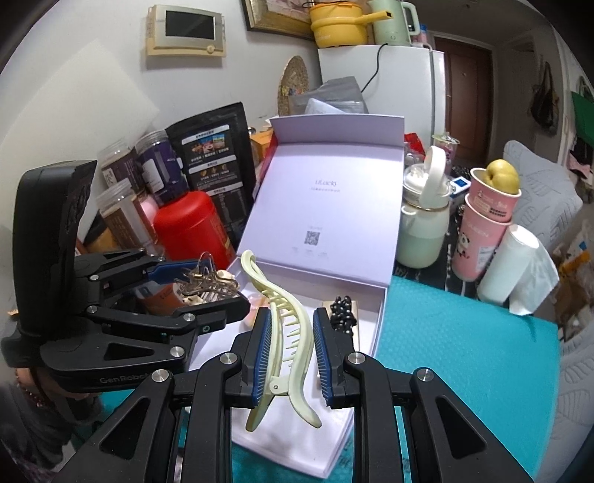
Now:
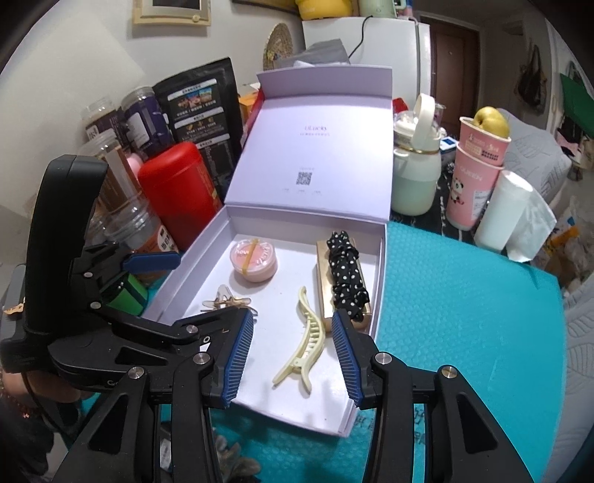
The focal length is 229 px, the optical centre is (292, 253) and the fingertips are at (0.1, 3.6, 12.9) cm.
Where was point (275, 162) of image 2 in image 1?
[285, 218]
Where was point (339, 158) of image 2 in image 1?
[346, 217]
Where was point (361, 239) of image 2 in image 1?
[363, 300]
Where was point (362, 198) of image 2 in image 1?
[365, 261]
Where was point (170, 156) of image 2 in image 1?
[185, 208]
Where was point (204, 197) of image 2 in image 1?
[217, 247]
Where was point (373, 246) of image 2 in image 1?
[374, 306]
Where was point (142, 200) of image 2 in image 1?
[158, 247]
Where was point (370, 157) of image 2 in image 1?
[377, 217]
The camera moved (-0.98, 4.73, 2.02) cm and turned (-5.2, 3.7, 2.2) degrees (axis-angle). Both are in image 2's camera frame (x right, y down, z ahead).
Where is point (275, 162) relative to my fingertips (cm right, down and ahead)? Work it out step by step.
Match in image 1: (285, 218)
Lens distortion: too large to triangulate
Estimated depth ~ 30.2 cm
Right of the camera ~ -2.4 cm
Down from the camera ~ -12.7 cm
From the fingertips = (right, down, depth) - fingertips = (-2.4, -12.7, 30.2) - (0.1, 3.6, 12.9) = (-2.5, -16.3, 17.3) cm
Between the fingers? no
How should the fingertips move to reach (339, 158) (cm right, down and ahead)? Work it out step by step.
Match in image 1: (346, 217)
Lens distortion: too large to triangulate
Estimated depth ~ 27.6 cm
Right of the camera ~ 6.1 cm
Down from the camera ~ -12.4 cm
From the fingertips = (right, down, depth) - fingertips = (6.1, -12.4, 27.6) - (0.1, 3.6, 12.9) = (6.0, -16.0, 14.7) cm
Between the fingers? no
